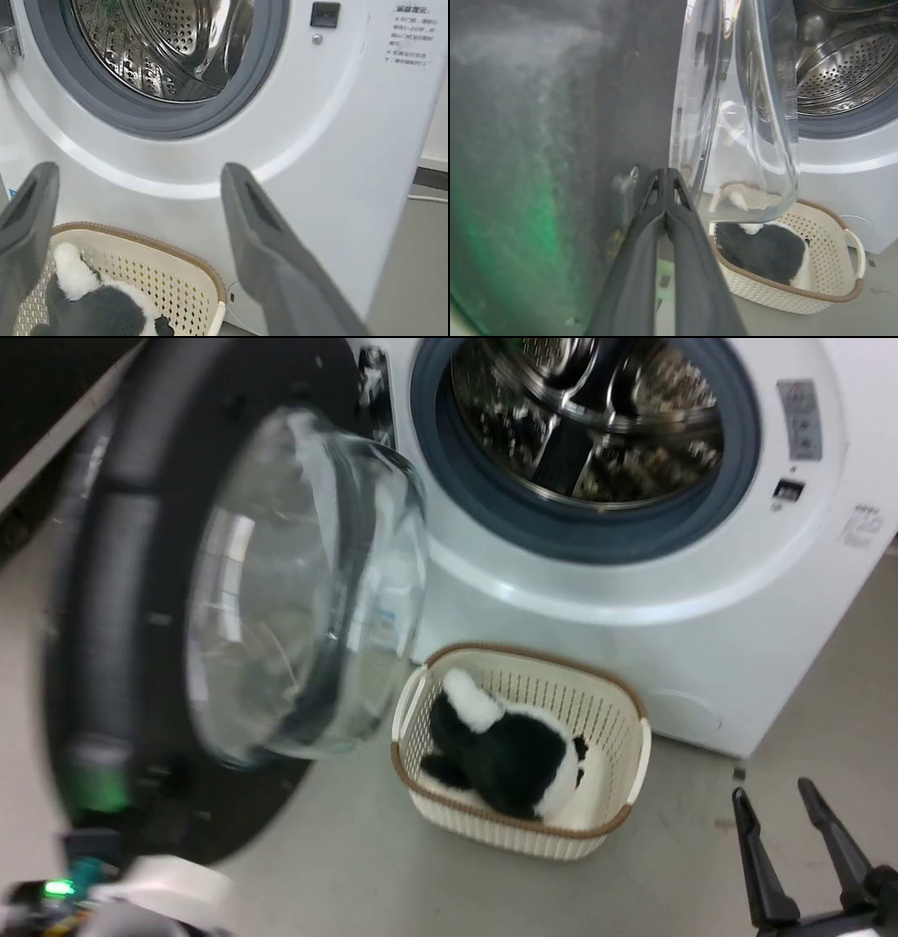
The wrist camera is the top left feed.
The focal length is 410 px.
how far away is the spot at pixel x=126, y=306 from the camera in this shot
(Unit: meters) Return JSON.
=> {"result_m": 0.526}
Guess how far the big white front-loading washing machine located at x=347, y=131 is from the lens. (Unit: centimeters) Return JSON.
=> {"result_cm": 40.6}
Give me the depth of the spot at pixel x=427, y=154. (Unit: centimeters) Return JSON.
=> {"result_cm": 95.4}
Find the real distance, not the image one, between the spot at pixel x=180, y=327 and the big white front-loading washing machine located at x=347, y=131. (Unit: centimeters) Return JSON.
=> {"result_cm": 39.0}
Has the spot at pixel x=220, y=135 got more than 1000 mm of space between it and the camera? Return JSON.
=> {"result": false}
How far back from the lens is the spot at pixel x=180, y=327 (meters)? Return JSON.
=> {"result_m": 0.620}
